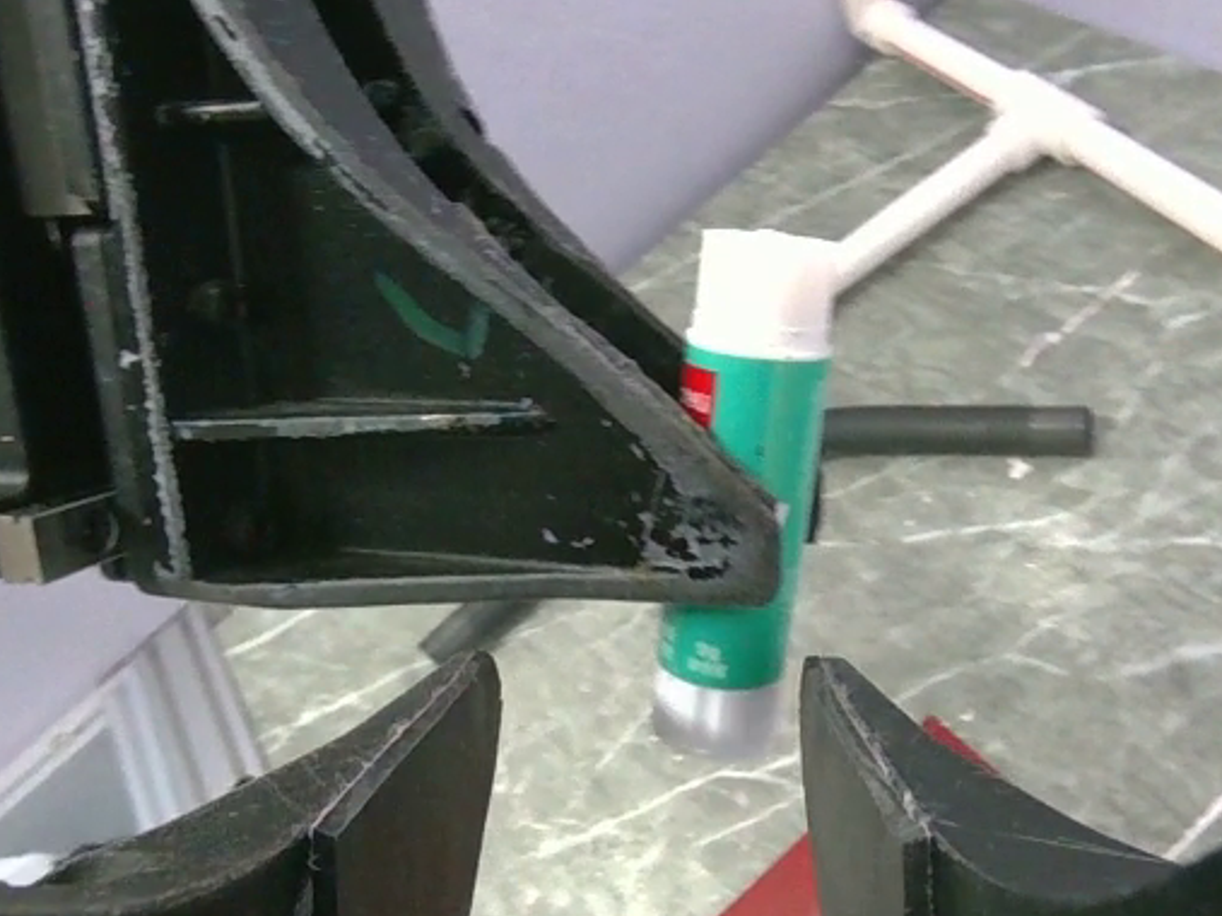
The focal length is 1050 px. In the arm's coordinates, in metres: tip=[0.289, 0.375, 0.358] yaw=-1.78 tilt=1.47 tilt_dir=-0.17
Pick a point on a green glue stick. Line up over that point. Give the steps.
Green glue stick: at (753, 377)
Where the gripper would land: (653, 681)
Offset right in the image ~ 0.027 m
Offset up in the image ~ 0.024 m
Image right, in the arm's axes = (cos(yaw), sin(yaw)) = (cos(-1.78), sin(-1.78)) = (-0.208, -0.978)
Image up, in the arm's axes = (-sin(yaw), cos(yaw)) = (0.978, -0.208)
Move = offset right * image right + offset up * image up = 0.027 * (-0.208, -0.978) + 0.024 * (0.978, -0.208) = (0.018, -0.031) m
New position = tip + move = (0.289, 0.375) + (0.018, -0.031) = (0.307, 0.344) m
Length of the move = sqrt(0.018**2 + (-0.031)**2) = 0.036 m
Lined up before the move (within 0.02 m)? 0.036 >= 0.02, so no
